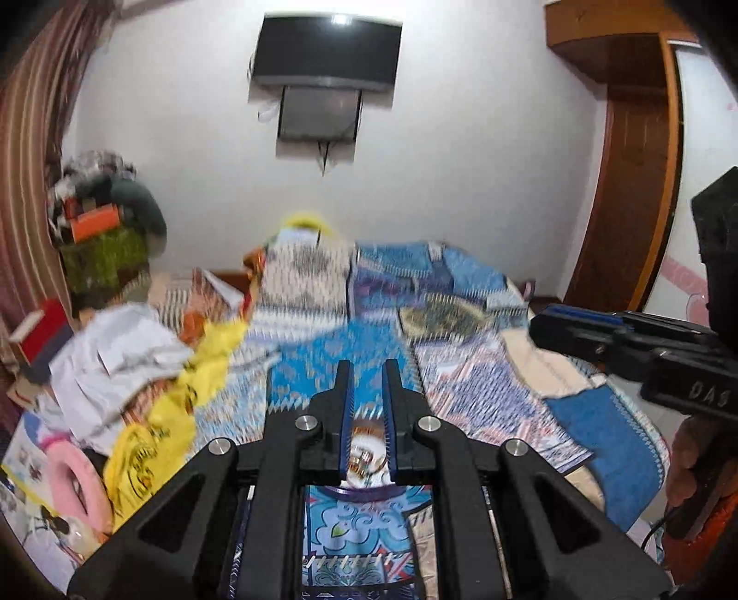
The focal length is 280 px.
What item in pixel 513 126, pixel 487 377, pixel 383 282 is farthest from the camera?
pixel 513 126

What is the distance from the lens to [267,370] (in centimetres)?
37.8

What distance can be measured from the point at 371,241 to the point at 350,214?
0.202 metres

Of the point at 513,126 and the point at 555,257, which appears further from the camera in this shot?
the point at 555,257

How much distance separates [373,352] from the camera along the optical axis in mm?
465

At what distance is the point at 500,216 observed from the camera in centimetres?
168.1

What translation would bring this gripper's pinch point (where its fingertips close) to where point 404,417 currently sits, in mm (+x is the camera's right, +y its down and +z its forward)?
(11, 4, -46)

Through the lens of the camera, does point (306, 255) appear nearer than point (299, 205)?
Yes

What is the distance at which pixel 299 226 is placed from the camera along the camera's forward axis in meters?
1.523

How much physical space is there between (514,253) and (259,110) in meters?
1.874

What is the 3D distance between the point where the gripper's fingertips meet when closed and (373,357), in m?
0.322

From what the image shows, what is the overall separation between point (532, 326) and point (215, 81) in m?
1.731

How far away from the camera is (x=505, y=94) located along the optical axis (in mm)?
1276

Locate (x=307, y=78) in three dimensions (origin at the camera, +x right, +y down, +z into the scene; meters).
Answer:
(-0.308, -1.085, 1.067)

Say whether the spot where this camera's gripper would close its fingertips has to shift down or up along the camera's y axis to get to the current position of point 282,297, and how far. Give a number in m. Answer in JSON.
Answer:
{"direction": "up", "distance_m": 0.035}

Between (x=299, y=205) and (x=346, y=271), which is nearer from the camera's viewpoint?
(x=346, y=271)

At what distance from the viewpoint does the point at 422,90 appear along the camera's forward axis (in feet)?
4.062

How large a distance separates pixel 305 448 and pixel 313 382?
0.315m

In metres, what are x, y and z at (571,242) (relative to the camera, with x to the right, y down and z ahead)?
(1.667, -0.460, 1.879)

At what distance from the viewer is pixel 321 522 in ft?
0.683

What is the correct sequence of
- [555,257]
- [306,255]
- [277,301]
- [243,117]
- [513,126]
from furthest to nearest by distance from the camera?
[555,257] → [513,126] → [243,117] → [306,255] → [277,301]

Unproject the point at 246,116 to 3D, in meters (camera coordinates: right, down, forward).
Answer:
(-0.650, -0.955, 1.163)

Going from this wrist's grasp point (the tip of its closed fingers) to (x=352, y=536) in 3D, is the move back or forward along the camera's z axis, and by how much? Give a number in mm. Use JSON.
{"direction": "forward", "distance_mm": 66}

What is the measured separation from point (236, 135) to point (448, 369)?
4.907ft

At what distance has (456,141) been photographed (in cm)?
141.0

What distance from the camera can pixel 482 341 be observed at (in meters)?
0.460

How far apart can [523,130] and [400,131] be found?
0.852 m
